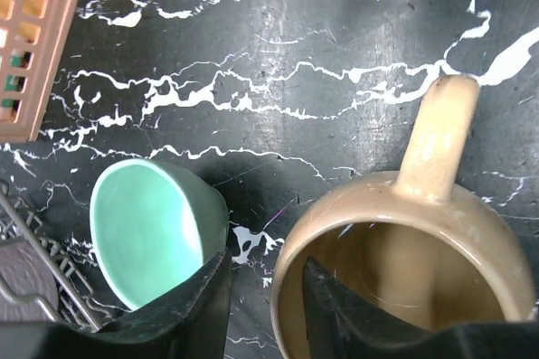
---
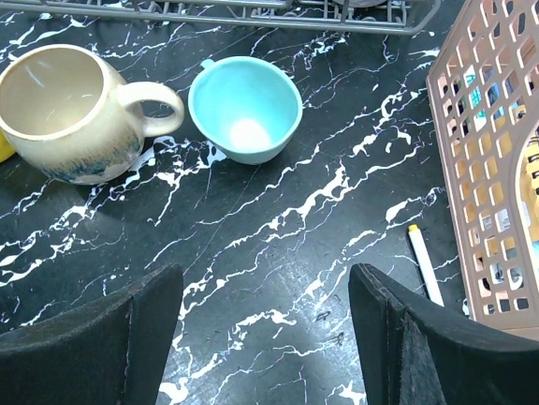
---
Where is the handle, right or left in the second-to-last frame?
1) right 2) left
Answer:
1
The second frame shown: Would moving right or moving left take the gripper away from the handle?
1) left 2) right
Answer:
2
